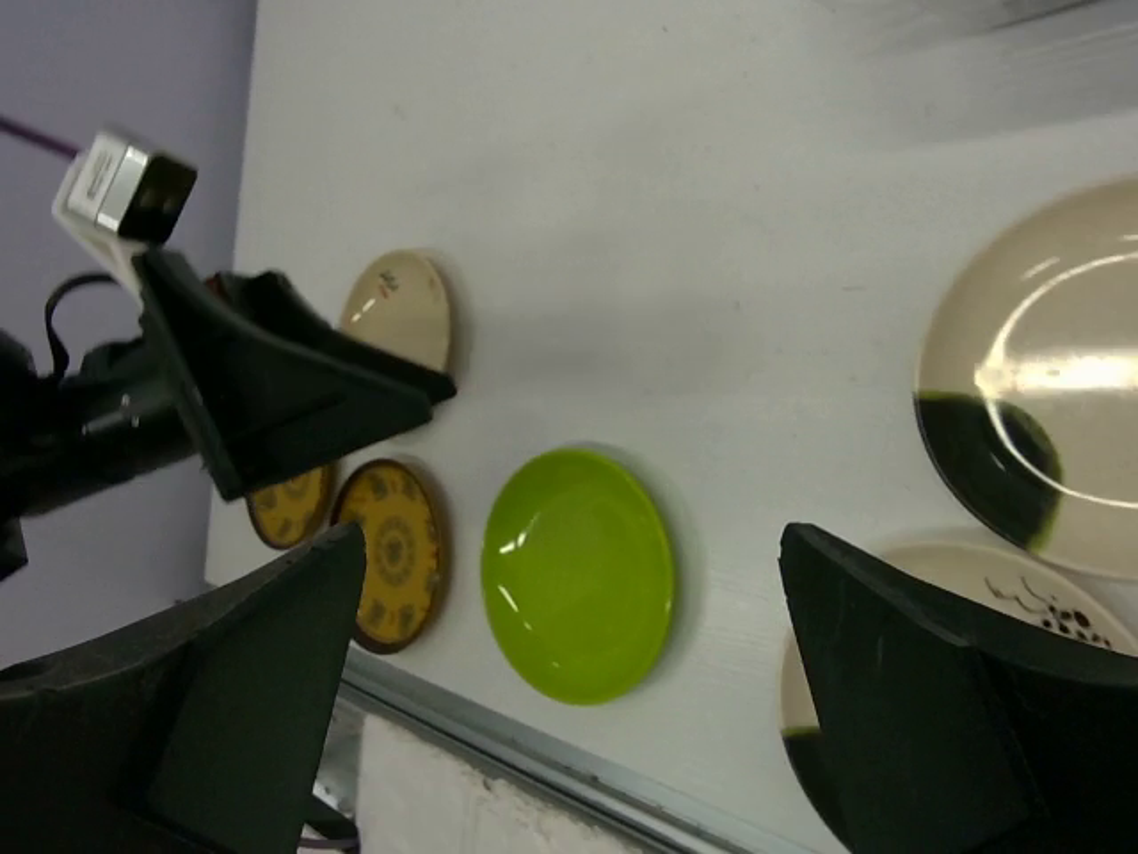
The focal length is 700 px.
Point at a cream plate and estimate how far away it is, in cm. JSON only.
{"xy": [397, 310], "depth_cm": 57.5}
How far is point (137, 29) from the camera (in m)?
0.74
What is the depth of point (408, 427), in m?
0.31
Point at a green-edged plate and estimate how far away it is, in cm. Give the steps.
Pixel: (578, 570)
Opposite edges: (578, 449), (578, 703)
Apparent size = 703 − 449 = 254 px
True size ≈ 15.1 cm
Depth = focal length × true size / apparent size = 700 × 15.1 / 254 = 41.6 cm
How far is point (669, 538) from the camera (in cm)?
39.6
